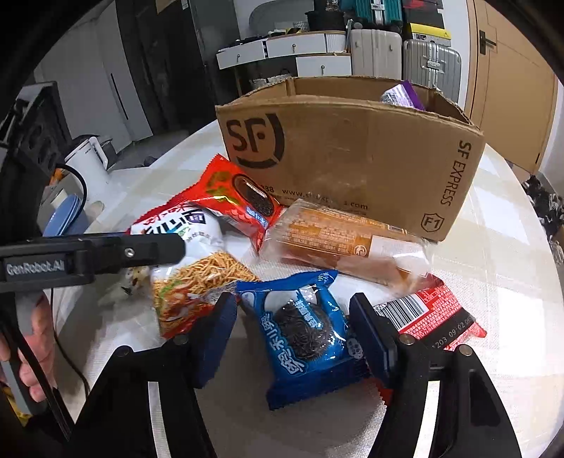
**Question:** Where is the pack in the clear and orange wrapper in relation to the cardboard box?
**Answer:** It is lying on the table right in front of the cardboard box.

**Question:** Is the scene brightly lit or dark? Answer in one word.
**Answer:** Bright

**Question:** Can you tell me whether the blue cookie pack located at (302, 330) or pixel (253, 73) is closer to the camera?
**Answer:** the blue cookie pack located at (302, 330)

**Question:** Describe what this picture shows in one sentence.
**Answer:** A black gripper reaches toward a blue snack pack among other packaged snacks on a light table, with an open cardboard box behind them and suitcases in the background.

